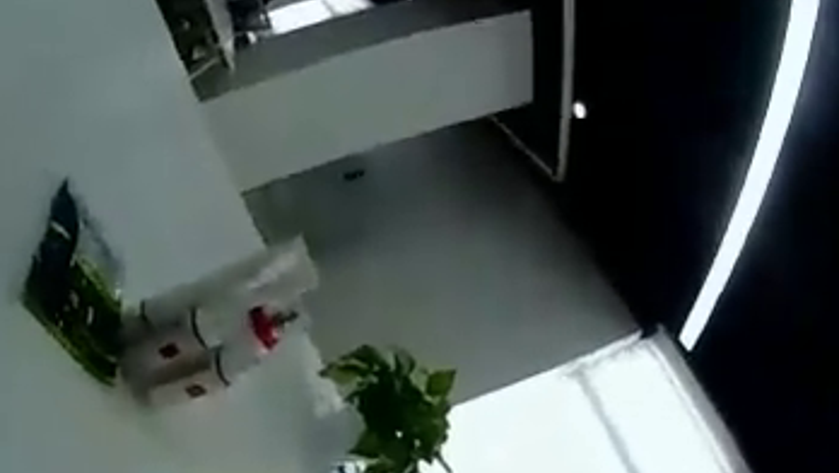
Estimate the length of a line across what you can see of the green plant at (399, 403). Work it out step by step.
Physical span ≈ 31.2 cm
Opposite edges: (380, 350), (421, 463)
Apparent span = √((421 - 380)² + (463 - 350)²) = 120 px
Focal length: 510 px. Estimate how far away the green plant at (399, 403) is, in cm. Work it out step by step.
Distance from the camera = focal length · physical span / apparent span = 510 · 31.2 / 120 = 132.6 cm
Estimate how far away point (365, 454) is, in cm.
114.7
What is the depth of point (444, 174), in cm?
379.2
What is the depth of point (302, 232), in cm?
359.2
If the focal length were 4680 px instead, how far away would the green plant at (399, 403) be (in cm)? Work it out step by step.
Distance from the camera = focal length · physical span / apparent span = 4680 · 31.2 / 120 = 1216.8 cm
